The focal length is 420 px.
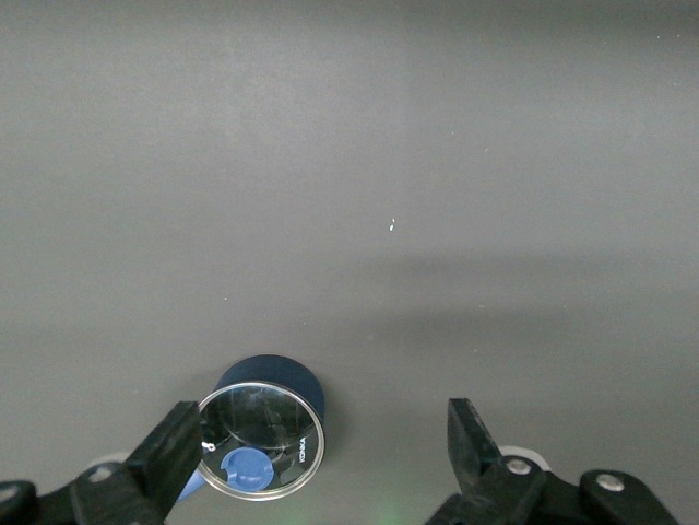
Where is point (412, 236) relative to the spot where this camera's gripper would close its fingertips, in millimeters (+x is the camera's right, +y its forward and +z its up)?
(87, 386, 102)

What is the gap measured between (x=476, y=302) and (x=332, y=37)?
1.239 feet

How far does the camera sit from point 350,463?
639 millimetres

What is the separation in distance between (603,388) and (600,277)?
0.561ft

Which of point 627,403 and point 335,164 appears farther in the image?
point 627,403

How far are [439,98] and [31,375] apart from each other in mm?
674

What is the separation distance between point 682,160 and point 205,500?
82.3cm

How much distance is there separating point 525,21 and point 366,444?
1.955ft

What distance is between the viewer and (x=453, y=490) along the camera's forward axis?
2.141 ft

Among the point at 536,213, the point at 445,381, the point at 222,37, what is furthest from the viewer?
the point at 445,381

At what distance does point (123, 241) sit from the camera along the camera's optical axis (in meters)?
0.55

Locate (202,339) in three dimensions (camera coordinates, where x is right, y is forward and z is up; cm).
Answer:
(-20.9, 58.7, -10.1)

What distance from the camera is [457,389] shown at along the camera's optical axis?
60.8cm

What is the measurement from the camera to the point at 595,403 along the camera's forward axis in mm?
614

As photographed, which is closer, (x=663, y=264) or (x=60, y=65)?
(x=60, y=65)

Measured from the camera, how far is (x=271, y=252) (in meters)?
0.56

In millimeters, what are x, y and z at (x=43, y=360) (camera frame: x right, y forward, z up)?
(-438, 593, -132)

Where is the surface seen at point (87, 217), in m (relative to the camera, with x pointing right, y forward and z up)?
(-0.342, 0.542, 0.064)

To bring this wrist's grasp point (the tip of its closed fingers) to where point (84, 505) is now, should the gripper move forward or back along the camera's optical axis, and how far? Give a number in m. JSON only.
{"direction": "back", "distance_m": 0.069}

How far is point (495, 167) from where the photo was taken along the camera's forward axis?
52.8 centimetres

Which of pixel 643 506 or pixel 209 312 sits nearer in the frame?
pixel 643 506

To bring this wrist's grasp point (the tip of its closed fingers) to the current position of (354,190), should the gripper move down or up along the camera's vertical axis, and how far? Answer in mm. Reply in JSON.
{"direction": "up", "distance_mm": 158}

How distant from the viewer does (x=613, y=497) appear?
0.302 feet

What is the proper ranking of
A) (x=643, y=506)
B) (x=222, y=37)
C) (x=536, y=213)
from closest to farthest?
(x=643, y=506) < (x=222, y=37) < (x=536, y=213)

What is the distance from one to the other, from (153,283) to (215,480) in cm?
26.7

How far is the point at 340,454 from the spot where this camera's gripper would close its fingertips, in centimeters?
51.9

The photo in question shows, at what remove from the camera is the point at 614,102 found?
1.668ft
